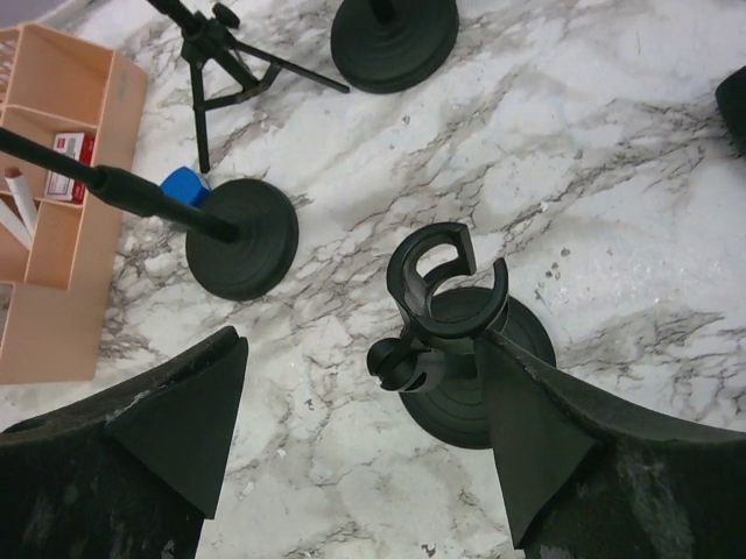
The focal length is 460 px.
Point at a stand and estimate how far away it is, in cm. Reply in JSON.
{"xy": [389, 43], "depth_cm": 37.4}
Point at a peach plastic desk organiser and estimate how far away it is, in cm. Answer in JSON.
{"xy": [63, 84], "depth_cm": 45.9}
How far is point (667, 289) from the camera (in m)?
0.297
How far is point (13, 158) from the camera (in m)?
0.416
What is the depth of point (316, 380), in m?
0.367
